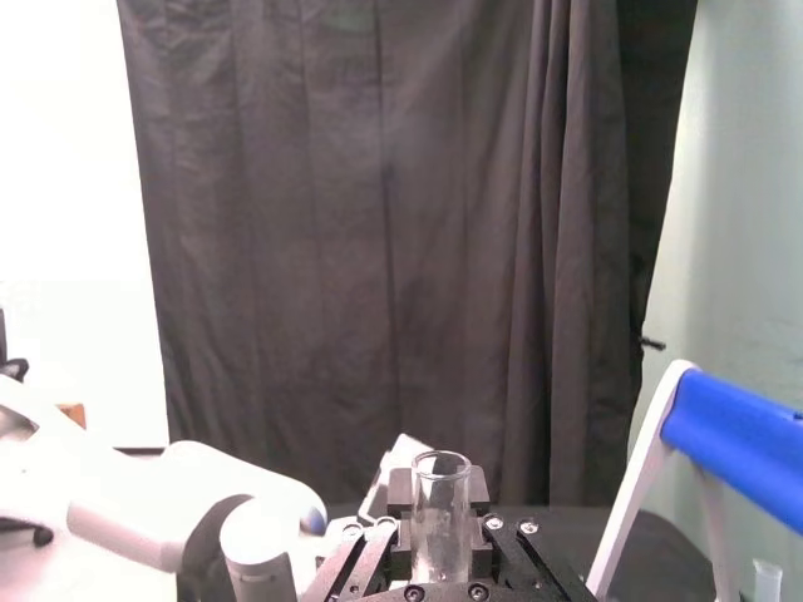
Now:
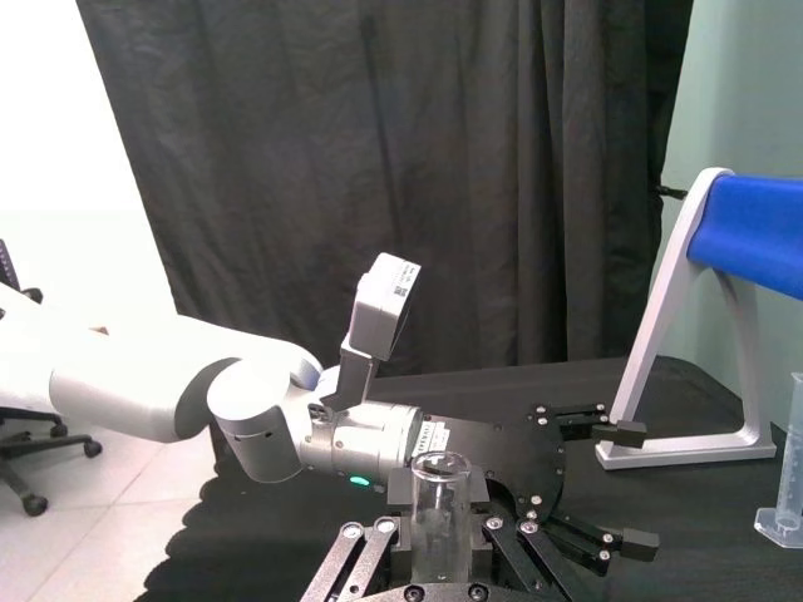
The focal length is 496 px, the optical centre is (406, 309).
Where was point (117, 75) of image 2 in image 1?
[154, 182]
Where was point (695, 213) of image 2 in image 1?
[667, 401]
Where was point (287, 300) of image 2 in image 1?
[279, 405]
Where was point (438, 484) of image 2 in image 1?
moved
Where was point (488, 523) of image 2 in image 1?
on the gripper
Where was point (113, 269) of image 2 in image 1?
[105, 347]
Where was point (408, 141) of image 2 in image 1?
[413, 271]
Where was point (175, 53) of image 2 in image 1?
[211, 170]
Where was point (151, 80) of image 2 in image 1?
[184, 190]
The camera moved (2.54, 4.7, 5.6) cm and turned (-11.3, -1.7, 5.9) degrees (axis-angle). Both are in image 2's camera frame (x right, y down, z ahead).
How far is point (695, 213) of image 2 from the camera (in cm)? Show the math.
In image 1: (667, 401)
Lens distortion: small
With the camera's turn undone = (667, 401) rotated by (11.3, 1.7, -5.9) degrees = (686, 275)
Shift in y = 275 - 213 = 62 px
Pixels from centre = 275 - 309 = -34 px
Depth = (focal length × move down - pixels from centre × move ahead) / shift = (496 × 4.7 - (-34) × 5.6) / 62 = (2331.2 - (-190.4)) / 62 = 2521.6 / 62 = 40.7 cm
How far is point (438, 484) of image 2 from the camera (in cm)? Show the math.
In image 1: it moved, so can't triangulate
Depth by eye ≈ 14.3 cm
